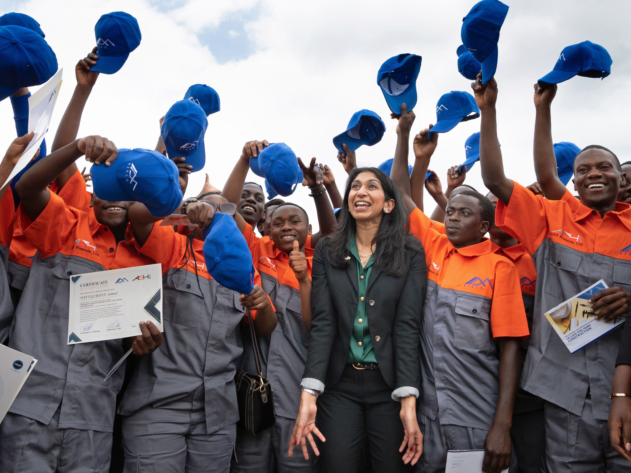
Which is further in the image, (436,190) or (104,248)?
(436,190)

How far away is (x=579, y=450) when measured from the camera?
2.61 m

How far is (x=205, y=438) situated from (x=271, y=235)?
1635mm

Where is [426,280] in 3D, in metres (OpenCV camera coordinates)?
(0.71, 0.28, 2.92)

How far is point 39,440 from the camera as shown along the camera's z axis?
256 cm

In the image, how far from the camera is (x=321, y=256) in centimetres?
299

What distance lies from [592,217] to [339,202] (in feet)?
6.66

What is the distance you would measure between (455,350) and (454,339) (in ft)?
0.22

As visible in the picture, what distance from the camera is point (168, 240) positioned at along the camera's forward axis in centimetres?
315

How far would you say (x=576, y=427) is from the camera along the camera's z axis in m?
2.65

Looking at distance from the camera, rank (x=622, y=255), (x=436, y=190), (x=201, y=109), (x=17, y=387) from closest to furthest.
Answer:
1. (x=17, y=387)
2. (x=622, y=255)
3. (x=201, y=109)
4. (x=436, y=190)

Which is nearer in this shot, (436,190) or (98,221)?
(98,221)

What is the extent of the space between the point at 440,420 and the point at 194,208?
1914mm

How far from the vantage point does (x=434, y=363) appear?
2.81 m

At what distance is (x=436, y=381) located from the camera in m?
2.77

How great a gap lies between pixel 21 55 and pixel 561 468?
382cm

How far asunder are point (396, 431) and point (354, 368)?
0.41 metres

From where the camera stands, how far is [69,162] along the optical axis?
2522mm

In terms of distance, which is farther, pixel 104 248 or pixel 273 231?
pixel 273 231

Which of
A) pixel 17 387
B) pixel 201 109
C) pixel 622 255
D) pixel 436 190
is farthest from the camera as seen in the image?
pixel 436 190

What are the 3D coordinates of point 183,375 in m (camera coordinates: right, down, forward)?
(-0.86, 0.90, 2.96)

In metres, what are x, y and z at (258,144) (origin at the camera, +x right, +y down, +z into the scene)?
(-0.48, -0.78, 3.88)

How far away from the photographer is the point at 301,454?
3.09 meters
